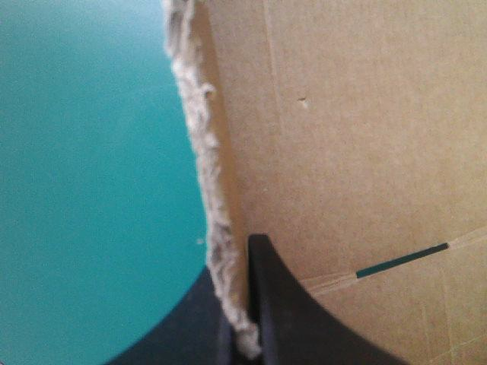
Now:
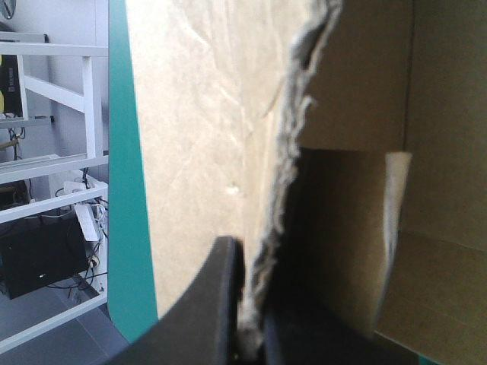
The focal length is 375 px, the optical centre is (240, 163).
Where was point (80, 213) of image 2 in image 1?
out of view
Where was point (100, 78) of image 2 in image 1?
out of view
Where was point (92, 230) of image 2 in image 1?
out of view
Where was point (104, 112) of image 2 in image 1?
out of view
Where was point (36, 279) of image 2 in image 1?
out of view
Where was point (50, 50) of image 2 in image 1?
out of view
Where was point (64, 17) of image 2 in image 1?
out of view
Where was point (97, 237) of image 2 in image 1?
out of view
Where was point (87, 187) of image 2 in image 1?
out of view
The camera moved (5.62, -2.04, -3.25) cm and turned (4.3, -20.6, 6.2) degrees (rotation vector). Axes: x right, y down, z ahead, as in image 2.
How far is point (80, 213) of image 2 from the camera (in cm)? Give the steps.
Match in image 1: out of view, so can't triangulate
Depth ≈ 258.3 cm
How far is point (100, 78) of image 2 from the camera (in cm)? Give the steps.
Match in image 1: out of view, so can't triangulate
Depth ≈ 237.1 cm
